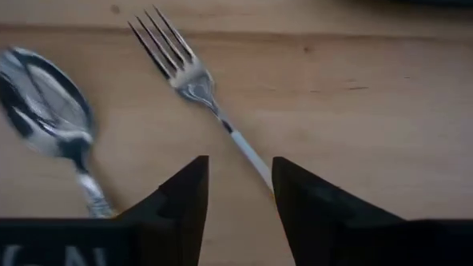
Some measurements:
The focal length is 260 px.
**Question:** Suppose someone exchanges the positions of the spoon at (43, 107) and the fork at (190, 77); where would the fork at (190, 77) sit relative to the spoon at (43, 107) in the photo, right or left?
Options: left | right
**Answer:** left

**Question:** Tap the fork at (190, 77) on its right side, camera view. Does the fork at (190, 77) end up farther or closer, relative to the spoon at (43, 107)?
Options: closer | farther
**Answer:** closer

